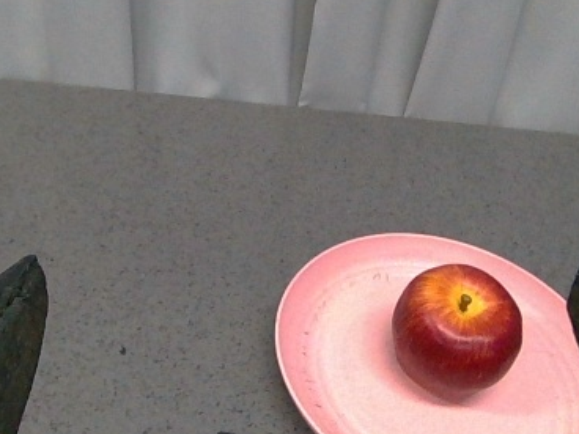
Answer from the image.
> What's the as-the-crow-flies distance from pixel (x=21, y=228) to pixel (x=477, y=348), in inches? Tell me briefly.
14.8 in or so.
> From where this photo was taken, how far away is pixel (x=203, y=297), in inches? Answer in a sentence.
I'd say 19.3 in.
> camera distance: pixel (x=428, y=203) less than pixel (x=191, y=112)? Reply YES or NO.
YES.
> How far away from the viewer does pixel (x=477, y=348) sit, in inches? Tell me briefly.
About 15.4 in from the camera.
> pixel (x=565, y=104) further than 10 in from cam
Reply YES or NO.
YES.
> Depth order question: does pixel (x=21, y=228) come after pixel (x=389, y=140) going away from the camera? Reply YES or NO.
NO.
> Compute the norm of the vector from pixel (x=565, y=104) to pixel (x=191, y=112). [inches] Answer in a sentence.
It's about 17.1 in.
